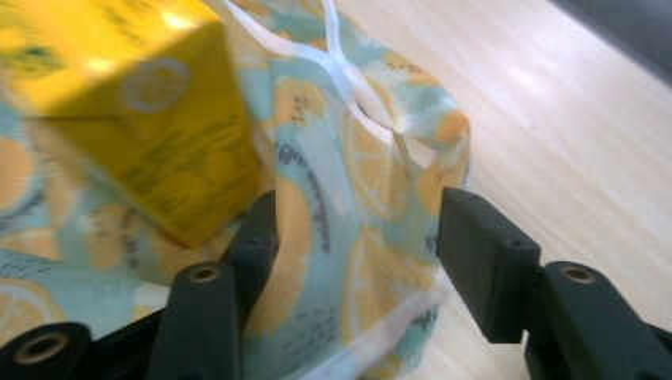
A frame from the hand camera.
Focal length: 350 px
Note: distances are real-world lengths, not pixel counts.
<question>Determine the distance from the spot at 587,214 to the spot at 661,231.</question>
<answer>~1.7 in</answer>
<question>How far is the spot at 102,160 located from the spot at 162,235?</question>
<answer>~2.5 in</answer>
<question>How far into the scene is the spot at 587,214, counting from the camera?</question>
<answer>~7.6 in</answer>
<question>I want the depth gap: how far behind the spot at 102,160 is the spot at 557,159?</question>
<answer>~4.9 in</answer>
